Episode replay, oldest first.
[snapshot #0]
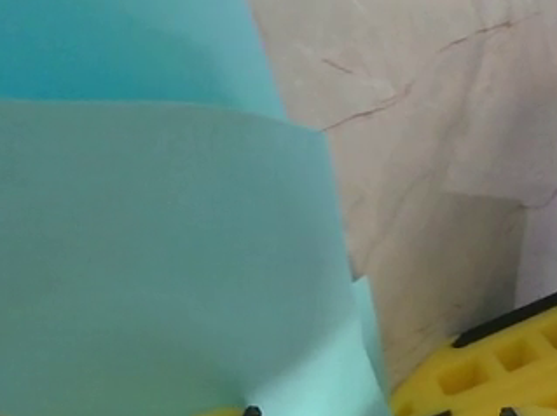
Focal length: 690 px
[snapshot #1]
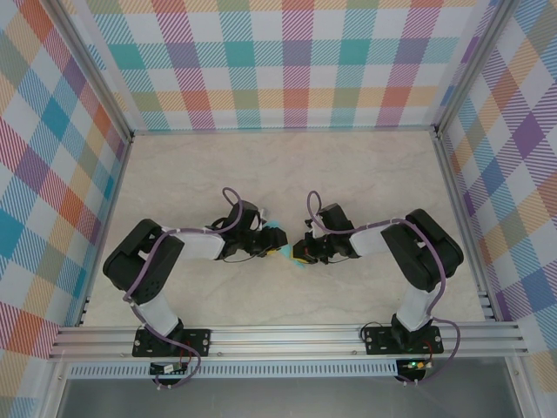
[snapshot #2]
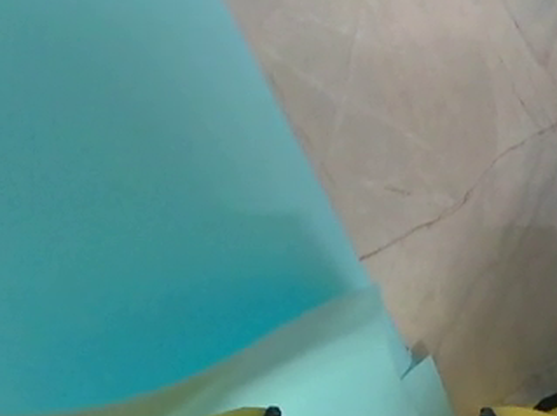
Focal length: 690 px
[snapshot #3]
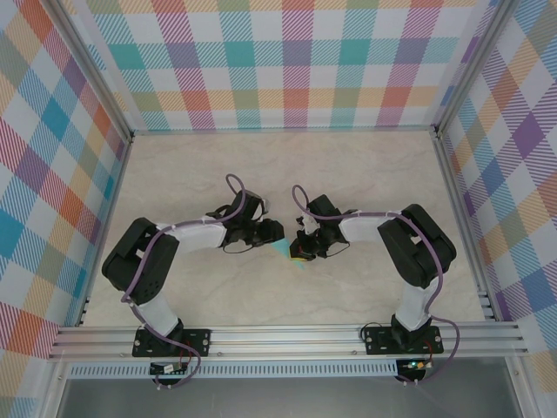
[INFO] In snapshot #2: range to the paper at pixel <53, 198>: 9.8 centimeters
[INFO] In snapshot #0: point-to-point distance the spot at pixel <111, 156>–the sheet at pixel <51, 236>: 1.1 centimeters
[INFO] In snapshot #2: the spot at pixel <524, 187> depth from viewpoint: 14.9 centimeters
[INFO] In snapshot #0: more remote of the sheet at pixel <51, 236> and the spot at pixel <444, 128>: The spot at pixel <444, 128>
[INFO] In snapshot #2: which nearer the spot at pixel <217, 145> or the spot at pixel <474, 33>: The spot at pixel <217, 145>
